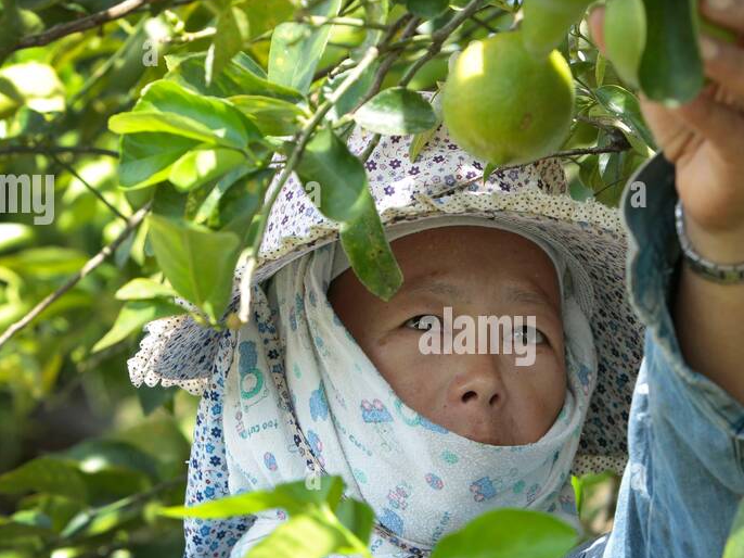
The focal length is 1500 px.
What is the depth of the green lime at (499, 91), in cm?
68.7
